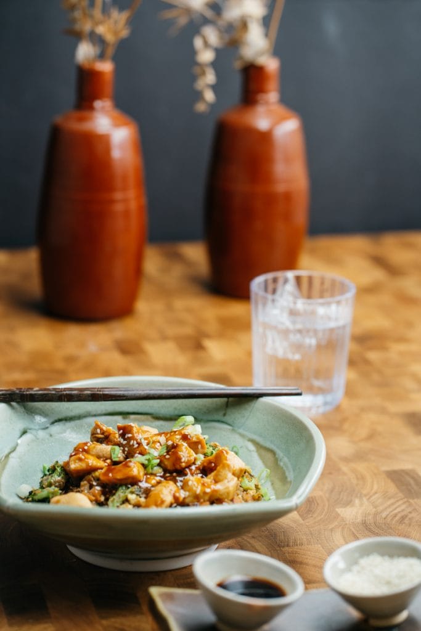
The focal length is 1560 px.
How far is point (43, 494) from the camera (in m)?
0.99
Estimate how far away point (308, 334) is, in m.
1.24
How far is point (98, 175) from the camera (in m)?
1.43
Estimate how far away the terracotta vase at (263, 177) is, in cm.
149.7
